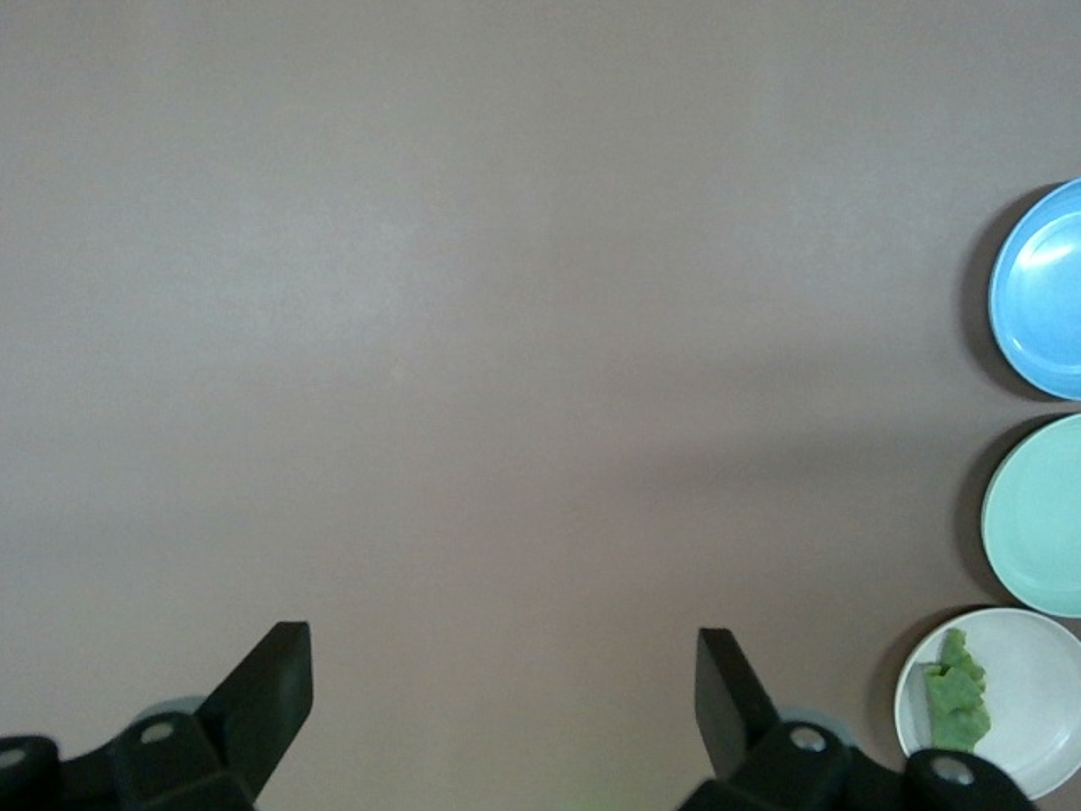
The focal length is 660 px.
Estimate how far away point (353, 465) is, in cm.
61.2
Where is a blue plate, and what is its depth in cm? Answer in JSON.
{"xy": [1037, 269], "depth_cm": 57.9}
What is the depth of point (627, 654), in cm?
64.0
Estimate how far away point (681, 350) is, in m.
0.597
